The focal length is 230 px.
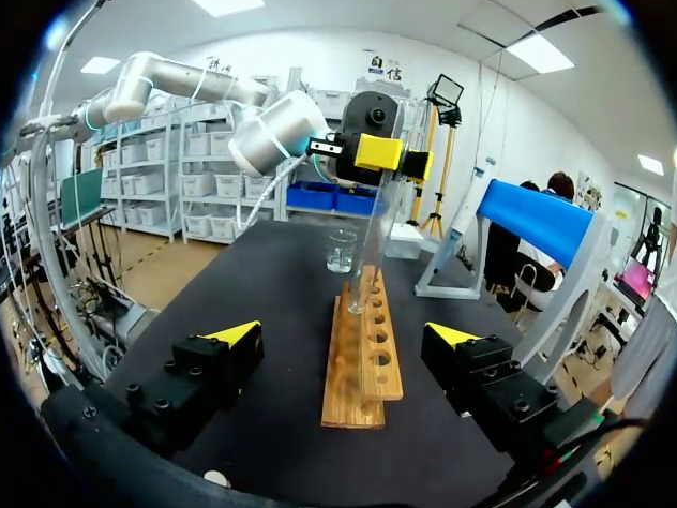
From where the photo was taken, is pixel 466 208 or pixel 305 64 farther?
pixel 305 64

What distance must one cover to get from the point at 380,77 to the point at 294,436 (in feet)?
8.84

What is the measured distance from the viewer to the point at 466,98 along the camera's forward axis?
5.995 feet

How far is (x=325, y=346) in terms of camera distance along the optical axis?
0.31 meters

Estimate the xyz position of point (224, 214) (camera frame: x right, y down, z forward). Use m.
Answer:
(-1.191, -0.399, 2.124)

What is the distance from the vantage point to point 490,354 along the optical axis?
0.06 m

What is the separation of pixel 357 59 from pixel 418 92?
764mm

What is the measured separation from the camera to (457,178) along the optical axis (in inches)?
88.04

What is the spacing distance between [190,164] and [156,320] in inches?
109.73

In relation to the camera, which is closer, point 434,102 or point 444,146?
point 434,102

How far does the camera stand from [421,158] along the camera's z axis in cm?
14.8

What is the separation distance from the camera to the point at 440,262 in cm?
38.3

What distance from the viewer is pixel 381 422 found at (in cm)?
18.9

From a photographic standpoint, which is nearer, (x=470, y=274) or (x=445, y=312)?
(x=445, y=312)

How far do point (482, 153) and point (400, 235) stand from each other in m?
2.42

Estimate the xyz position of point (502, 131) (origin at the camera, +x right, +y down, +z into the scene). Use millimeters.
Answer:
(2034, -1507, 1939)

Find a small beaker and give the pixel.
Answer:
(340, 252)

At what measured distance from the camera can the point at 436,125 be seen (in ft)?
6.57
